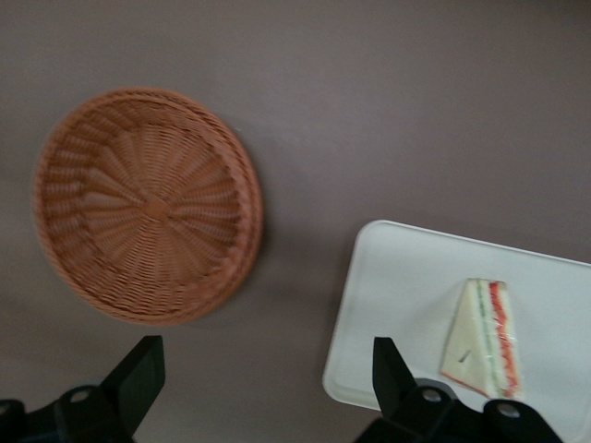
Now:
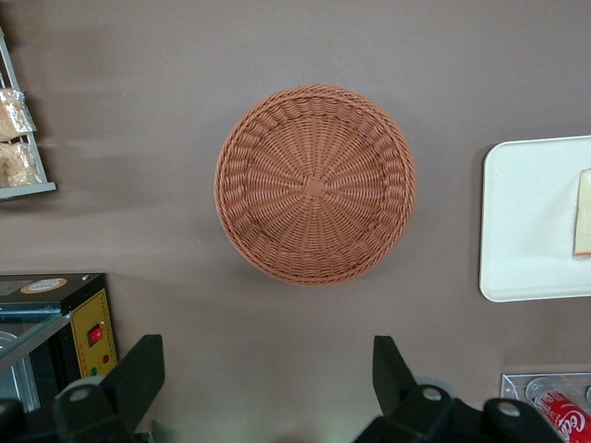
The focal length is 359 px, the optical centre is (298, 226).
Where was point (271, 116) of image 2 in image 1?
[124, 114]
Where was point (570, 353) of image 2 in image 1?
out of view
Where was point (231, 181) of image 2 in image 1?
[61, 173]
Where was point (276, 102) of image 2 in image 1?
[123, 99]
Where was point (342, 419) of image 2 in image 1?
out of view
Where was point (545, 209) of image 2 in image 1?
[417, 311]
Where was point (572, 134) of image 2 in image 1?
[465, 234]
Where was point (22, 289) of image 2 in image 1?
out of view
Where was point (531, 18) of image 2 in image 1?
[443, 92]
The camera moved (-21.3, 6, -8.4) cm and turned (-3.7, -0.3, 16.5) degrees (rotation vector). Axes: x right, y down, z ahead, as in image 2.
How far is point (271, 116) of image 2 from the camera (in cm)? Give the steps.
In image 1: (124, 114)
Lens distortion: small
With the camera's turn undone = (124, 114) rotated by (3.7, 0.3, -16.5) degrees = (95, 144)
Parallax in x = 95 - 271 = -176 px
Pixels from centre = 95 - 298 = -203 px
Depth = (focal length * move right - pixels from centre * move ahead) / parallax = (359 * (-21.3) - (-203) * (-8.4)) / (-176) = (-7646.7 - 1705.2) / (-176) = -9351.9 / (-176) = 53.1 cm
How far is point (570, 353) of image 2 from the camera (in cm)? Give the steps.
In image 1: out of view, so can't triangulate
Depth: about 63.3 cm
